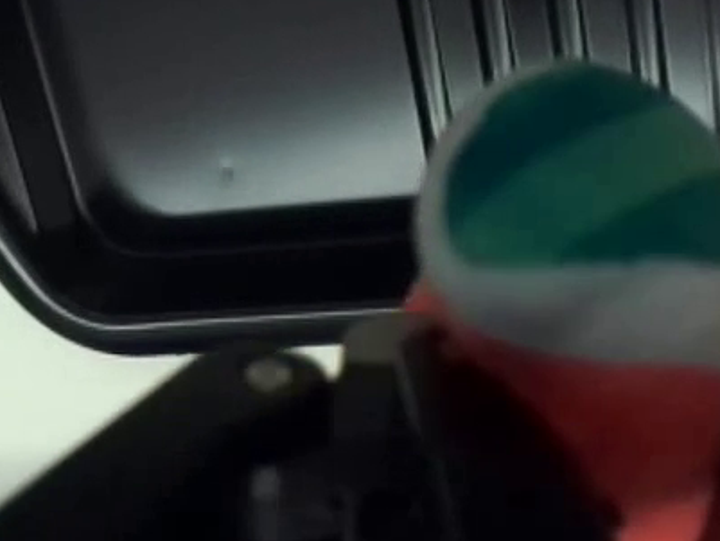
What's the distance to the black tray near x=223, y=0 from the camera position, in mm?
328 mm

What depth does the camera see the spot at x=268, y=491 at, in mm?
118 mm

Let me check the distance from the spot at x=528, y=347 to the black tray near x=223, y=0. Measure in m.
0.229 m

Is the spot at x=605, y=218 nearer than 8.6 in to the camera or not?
yes

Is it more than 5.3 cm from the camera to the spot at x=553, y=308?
yes

